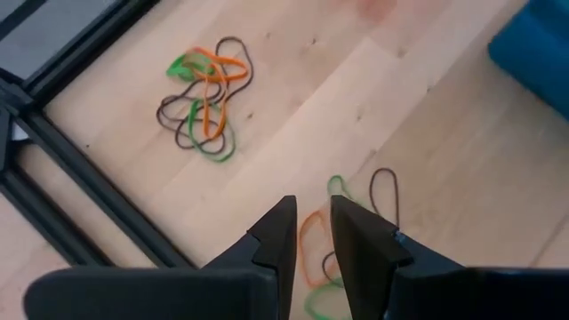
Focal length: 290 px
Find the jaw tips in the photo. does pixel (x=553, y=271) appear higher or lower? Pixel (x=553, y=271) is lower in the photo.
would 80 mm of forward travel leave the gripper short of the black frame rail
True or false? true
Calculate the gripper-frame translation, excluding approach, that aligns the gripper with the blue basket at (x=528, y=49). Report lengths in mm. It needs 224 mm right and 65 mm up.
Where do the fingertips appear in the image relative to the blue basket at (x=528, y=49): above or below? In the image, the fingertips are below the blue basket at (x=528, y=49).
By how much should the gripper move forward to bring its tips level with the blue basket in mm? About 202 mm, forward only.
